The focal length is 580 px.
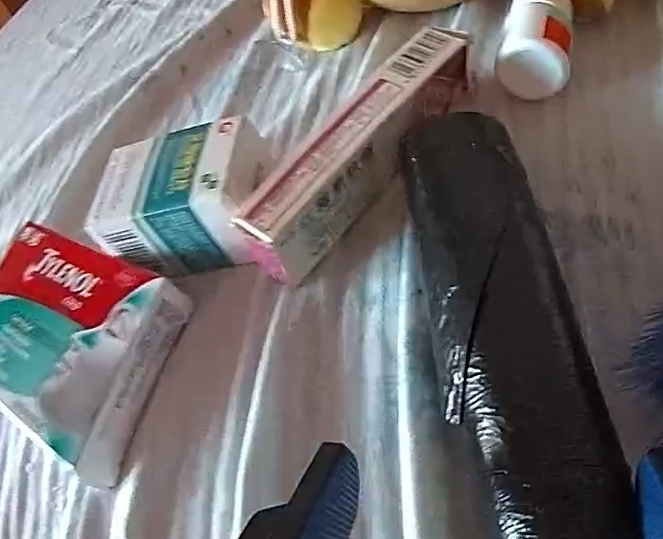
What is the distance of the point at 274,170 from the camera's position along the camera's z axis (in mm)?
177

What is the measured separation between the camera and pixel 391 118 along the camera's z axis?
0.18 m

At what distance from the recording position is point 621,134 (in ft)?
0.59

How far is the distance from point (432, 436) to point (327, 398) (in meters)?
0.03

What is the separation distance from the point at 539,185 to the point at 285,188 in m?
0.08

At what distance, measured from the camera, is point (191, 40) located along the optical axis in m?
0.29

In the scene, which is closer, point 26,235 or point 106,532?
point 106,532

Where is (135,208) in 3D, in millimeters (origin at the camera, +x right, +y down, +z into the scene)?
(-66, -20, 186)

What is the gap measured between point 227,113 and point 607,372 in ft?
0.62

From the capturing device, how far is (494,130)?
17.1cm

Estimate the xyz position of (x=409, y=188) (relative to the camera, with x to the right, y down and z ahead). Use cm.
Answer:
(2.3, -2.4, 17.4)

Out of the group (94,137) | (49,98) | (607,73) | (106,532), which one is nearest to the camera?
(106,532)

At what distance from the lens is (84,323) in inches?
7.57

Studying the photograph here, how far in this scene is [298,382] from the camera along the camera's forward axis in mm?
170

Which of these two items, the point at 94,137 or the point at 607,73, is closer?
the point at 607,73

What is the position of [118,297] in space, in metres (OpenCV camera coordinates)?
(-0.074, 0.008, 0.192)

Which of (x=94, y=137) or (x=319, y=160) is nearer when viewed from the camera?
(x=319, y=160)

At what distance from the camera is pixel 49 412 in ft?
0.59

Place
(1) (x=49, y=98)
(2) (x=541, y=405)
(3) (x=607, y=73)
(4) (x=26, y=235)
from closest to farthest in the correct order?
(2) (x=541, y=405), (3) (x=607, y=73), (4) (x=26, y=235), (1) (x=49, y=98)

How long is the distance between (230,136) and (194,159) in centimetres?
1.4

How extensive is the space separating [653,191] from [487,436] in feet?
0.33

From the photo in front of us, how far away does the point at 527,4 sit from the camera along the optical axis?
7.68 inches

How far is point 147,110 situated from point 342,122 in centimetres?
13.8
